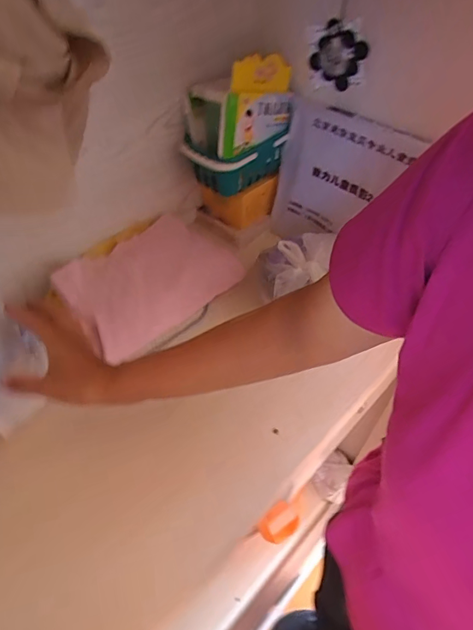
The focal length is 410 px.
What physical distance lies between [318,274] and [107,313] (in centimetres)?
32.7

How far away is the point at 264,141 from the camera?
2.295 feet

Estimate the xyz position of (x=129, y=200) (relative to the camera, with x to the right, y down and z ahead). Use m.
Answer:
(-0.186, -0.201, 0.723)

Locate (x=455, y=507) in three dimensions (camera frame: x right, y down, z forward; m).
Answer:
(0.125, 0.110, 0.236)

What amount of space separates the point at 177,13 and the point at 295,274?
37.4cm

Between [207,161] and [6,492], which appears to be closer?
[6,492]

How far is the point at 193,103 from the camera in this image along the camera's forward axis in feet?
2.157

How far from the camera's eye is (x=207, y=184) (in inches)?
30.63

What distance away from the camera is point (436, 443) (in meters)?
0.248

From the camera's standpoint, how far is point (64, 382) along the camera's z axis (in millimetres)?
454

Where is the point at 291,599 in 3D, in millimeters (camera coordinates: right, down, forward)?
(147, 756, 1102)

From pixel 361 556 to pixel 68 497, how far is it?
1.222ft

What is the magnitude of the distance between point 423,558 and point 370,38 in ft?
1.778

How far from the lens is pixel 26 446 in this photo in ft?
1.756

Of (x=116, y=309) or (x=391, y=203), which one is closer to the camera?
(x=391, y=203)

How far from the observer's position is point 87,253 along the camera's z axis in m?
0.692

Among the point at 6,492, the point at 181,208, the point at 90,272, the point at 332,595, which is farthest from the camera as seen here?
the point at 332,595

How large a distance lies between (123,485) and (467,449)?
471 mm

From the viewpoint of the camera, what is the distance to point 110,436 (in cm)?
57.5

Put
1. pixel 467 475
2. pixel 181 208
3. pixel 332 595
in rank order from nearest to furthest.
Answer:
pixel 467 475 < pixel 181 208 < pixel 332 595

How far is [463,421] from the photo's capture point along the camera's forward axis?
23.2 centimetres

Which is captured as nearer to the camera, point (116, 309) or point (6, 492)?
point (6, 492)

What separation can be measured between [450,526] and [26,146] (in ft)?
1.509
